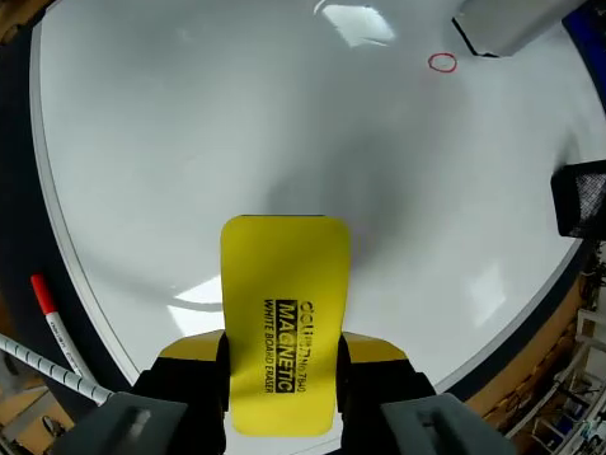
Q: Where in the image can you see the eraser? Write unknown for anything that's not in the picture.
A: 282,328
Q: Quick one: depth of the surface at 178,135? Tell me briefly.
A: Looks like 15.9 centimeters.
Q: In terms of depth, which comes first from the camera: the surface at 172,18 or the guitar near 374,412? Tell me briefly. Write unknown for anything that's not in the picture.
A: unknown
